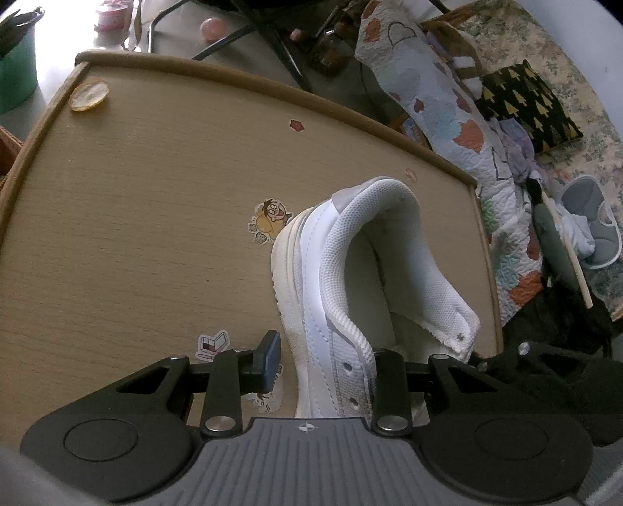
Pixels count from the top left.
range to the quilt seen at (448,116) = 66.8 centimeters
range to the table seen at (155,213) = 15.8 centimeters
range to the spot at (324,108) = 24.9 centimeters
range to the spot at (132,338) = 13.4 centimeters
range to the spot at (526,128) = 75.6 centimeters
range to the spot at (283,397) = 16.1 centimeters
